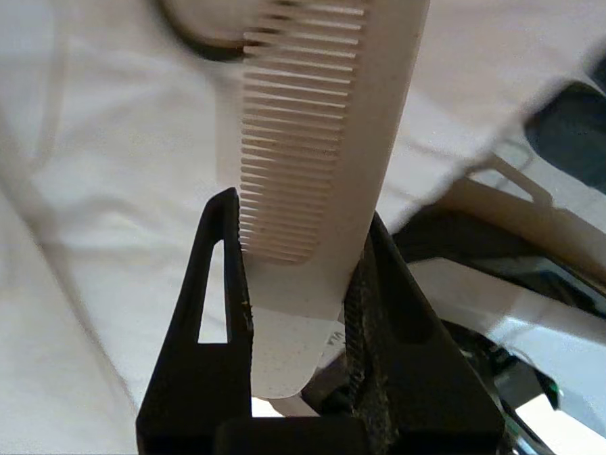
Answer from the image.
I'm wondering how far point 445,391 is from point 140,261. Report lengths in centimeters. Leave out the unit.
20.1

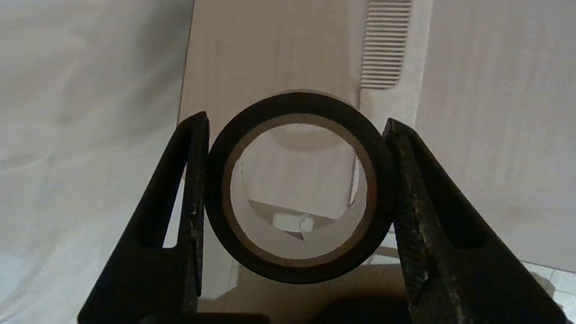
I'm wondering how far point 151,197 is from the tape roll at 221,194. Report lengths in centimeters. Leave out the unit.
2.6

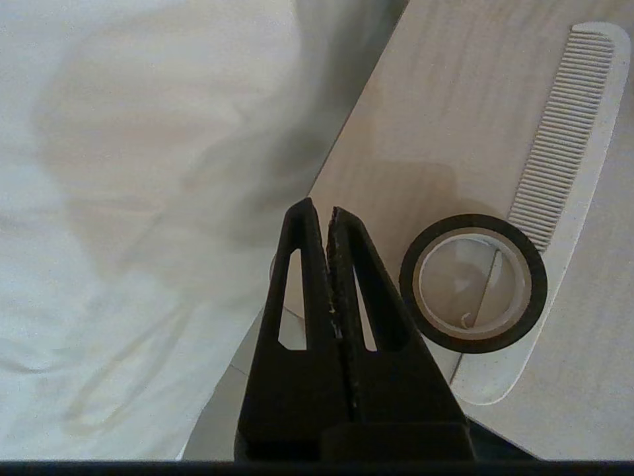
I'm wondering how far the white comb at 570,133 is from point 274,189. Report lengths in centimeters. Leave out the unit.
14.7

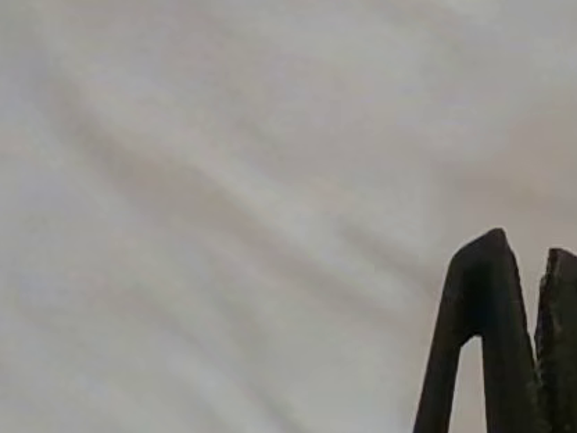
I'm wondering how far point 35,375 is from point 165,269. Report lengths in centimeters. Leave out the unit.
5.1

